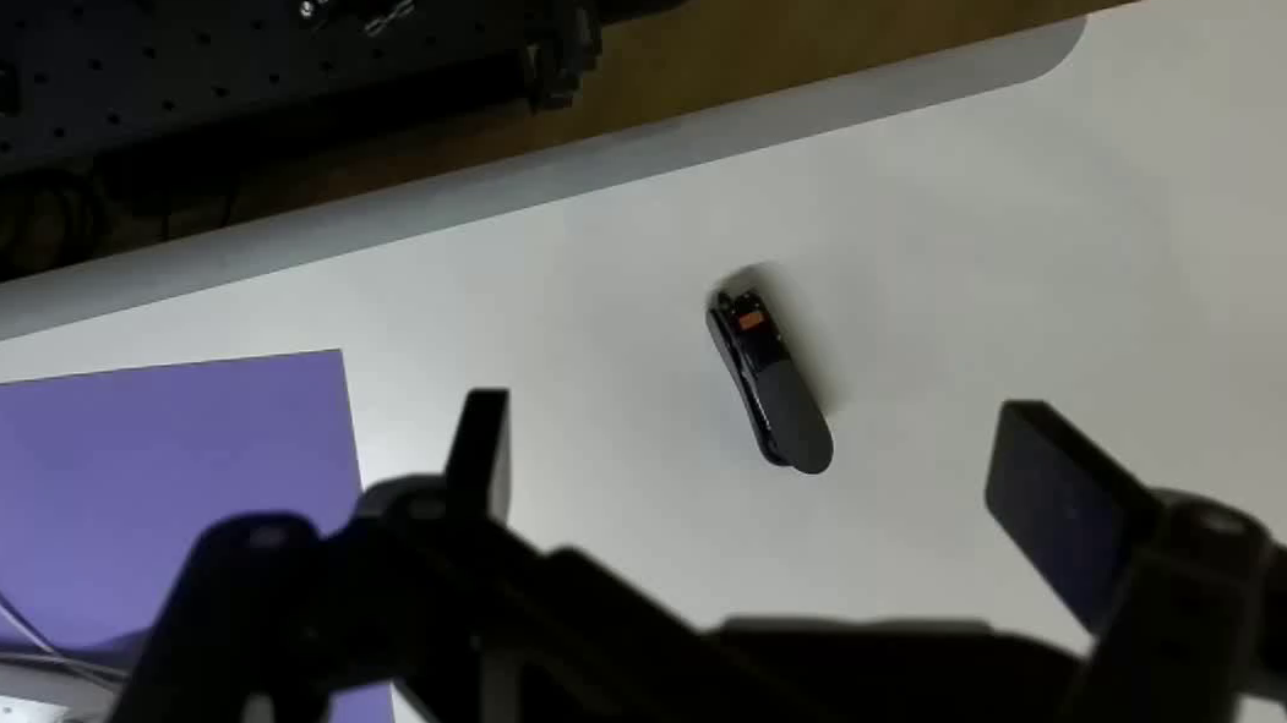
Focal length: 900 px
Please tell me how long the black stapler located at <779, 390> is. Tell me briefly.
5.6 in end to end.
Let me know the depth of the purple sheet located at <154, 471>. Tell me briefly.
I'd say 23.1 in.
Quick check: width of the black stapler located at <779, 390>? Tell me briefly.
Somewhere near 1.7 in.
